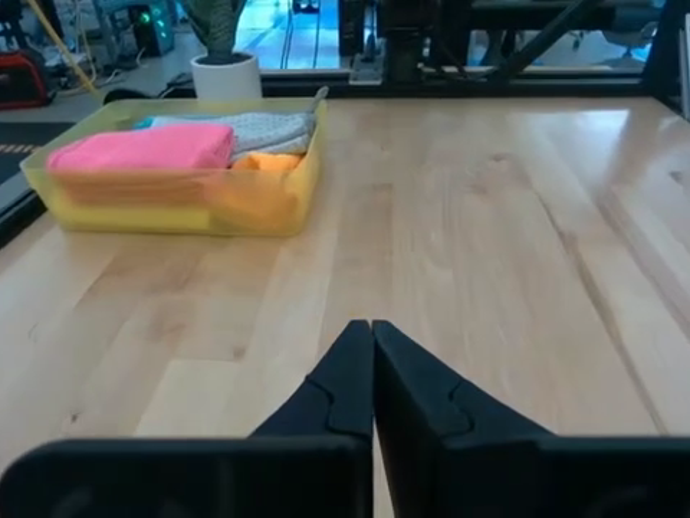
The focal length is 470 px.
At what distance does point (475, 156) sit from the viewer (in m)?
0.55

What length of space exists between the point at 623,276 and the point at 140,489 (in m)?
0.40

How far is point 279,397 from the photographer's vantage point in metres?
0.28

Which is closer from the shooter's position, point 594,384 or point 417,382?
point 417,382

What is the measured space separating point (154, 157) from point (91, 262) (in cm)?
10.7

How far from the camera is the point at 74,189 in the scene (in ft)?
1.31

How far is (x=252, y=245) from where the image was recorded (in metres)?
0.41

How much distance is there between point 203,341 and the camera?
1.042ft

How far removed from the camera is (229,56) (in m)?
0.66

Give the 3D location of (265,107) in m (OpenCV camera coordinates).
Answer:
(-0.095, -0.179, 0.548)

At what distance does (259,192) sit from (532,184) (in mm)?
283

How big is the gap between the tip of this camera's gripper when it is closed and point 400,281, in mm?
258

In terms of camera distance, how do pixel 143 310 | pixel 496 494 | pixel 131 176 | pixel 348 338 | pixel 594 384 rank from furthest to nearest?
pixel 131 176
pixel 143 310
pixel 594 384
pixel 348 338
pixel 496 494

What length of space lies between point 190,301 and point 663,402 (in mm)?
316

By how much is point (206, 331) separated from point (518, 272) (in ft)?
0.79

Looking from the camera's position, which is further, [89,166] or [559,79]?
[559,79]

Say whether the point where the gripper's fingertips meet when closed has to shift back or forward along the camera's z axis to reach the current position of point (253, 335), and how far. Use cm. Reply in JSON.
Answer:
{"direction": "forward", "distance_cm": 21.2}

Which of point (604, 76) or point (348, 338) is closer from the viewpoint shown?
point (348, 338)

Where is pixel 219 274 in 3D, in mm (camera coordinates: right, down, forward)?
(-104, 13, 380)

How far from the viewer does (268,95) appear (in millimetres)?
752

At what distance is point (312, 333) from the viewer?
12.68 inches

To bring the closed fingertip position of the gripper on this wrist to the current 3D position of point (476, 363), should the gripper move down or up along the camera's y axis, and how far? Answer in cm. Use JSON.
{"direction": "down", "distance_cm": 4.6}

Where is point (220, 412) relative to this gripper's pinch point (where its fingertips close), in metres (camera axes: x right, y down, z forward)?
(-0.080, 0.070, 0.162)

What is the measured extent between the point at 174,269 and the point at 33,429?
0.515 feet

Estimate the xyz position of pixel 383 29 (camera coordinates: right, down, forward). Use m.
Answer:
(0.055, -0.335, 0.683)

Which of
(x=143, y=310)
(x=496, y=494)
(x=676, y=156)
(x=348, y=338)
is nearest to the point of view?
(x=496, y=494)

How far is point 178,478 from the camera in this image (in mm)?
35
